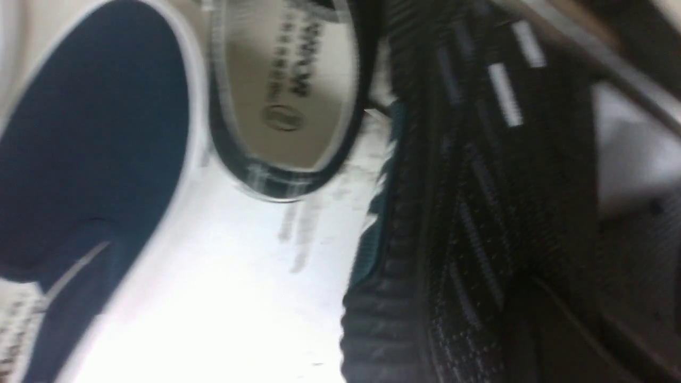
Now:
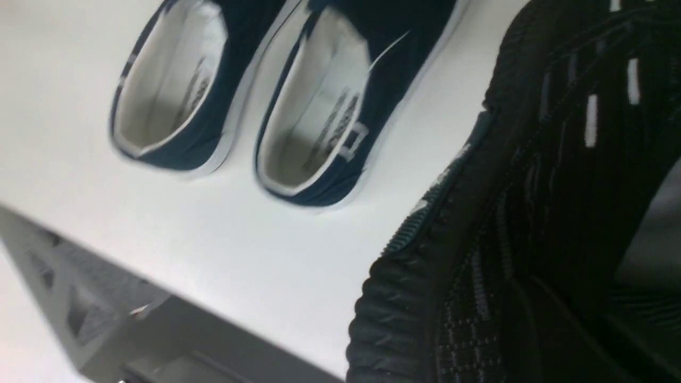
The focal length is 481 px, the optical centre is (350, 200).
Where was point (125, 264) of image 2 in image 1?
out of view
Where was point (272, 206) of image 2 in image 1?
out of view
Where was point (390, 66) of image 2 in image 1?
[81, 283]
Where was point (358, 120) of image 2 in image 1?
[30, 366]
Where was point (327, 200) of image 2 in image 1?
out of view
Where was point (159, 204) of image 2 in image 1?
out of view
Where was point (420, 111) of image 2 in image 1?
[141, 298]
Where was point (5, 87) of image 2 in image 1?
out of view
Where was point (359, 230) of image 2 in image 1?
out of view
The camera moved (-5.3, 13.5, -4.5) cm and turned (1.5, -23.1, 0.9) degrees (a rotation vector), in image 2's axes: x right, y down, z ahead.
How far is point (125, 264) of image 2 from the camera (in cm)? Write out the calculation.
Match in image 1: out of view, so can't triangulate
Depth by eye ≈ 40.6 cm
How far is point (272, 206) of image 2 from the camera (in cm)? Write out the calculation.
Match in image 1: out of view, so can't triangulate
Depth by eye ≈ 38.4 cm
